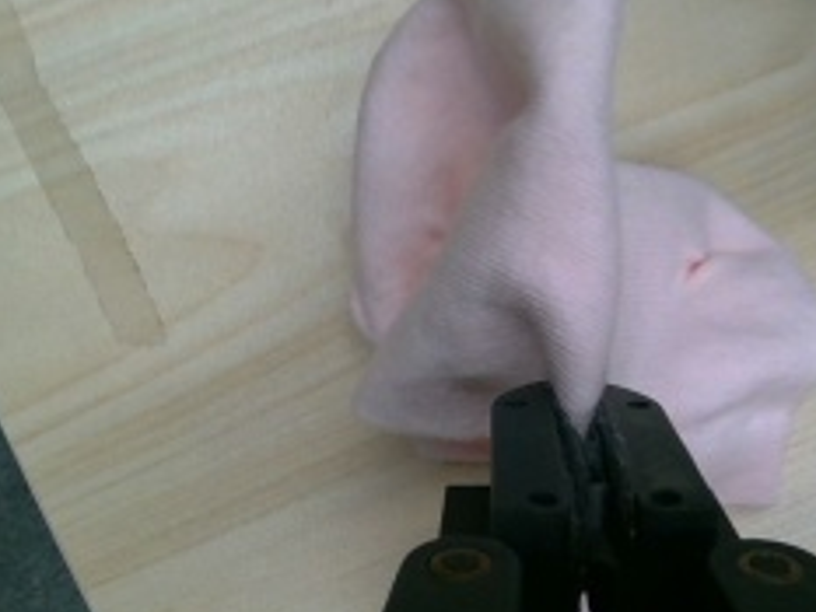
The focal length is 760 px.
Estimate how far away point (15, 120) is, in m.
0.143
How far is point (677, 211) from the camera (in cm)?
13.3
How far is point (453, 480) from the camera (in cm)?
15.3
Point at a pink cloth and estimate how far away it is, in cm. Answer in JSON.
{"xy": [562, 267], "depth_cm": 9.7}
